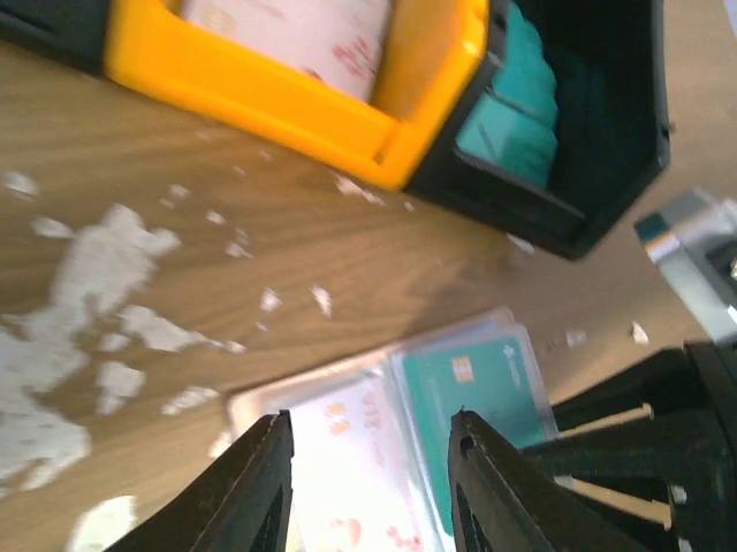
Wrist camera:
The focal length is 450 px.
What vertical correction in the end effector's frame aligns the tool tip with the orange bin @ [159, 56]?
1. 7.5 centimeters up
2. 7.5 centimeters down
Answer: 1.
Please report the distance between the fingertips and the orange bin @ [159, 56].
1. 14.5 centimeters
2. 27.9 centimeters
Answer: 1.
